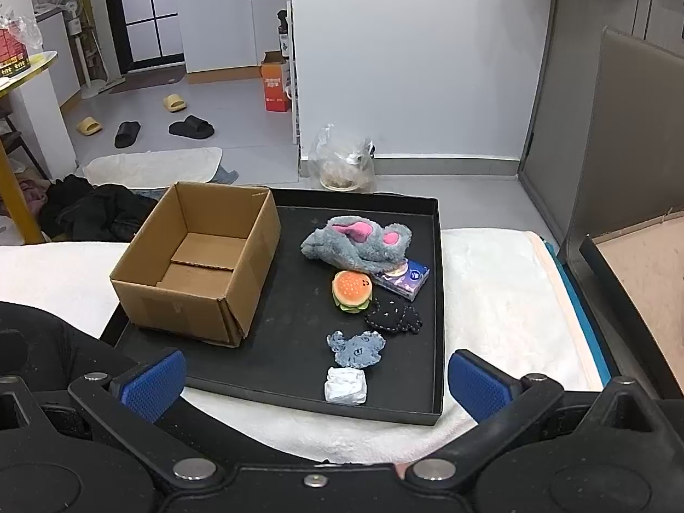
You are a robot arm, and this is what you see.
The distance of the burger plush located at x=351, y=288 from the black tray located at x=281, y=365 is about 13 cm.
The estimated width of the burger plush is 5 cm.
